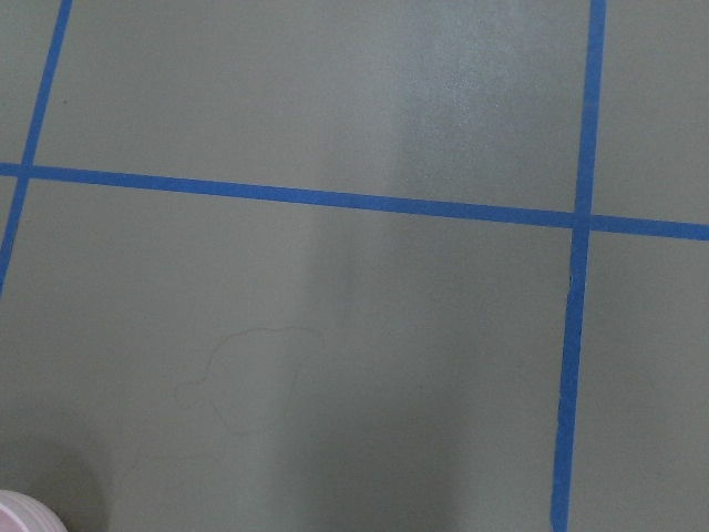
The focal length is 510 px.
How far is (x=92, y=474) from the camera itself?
34.1cm

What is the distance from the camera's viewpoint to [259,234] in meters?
0.35

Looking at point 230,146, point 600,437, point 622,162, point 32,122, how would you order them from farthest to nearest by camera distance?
1. point 32,122
2. point 230,146
3. point 622,162
4. point 600,437

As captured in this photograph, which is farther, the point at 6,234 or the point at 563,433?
the point at 6,234

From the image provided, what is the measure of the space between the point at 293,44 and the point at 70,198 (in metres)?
0.20

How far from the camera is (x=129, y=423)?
343mm

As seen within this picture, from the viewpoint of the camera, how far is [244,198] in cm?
35.7

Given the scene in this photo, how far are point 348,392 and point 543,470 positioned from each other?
0.12 m

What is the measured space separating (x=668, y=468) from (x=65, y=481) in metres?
0.38

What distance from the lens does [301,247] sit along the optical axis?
34.5cm

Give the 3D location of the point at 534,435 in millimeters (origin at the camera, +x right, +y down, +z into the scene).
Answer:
(108, 103, 307)

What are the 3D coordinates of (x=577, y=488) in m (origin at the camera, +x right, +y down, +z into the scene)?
(0.131, 0.132, 0.299)

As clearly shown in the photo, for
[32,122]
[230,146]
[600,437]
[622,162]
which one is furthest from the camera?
[32,122]

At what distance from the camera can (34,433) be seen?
352 millimetres

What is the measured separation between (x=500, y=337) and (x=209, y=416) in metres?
0.20

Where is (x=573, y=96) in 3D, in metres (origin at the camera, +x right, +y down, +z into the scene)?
(0.143, -0.110, 0.335)

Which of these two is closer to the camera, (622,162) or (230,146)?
(622,162)

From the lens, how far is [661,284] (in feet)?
1.02

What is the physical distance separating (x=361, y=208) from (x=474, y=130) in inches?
3.61

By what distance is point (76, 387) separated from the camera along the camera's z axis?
35.3 cm

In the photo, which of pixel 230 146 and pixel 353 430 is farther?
pixel 230 146

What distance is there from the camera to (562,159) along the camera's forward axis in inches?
12.98

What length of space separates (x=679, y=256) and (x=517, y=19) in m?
0.19
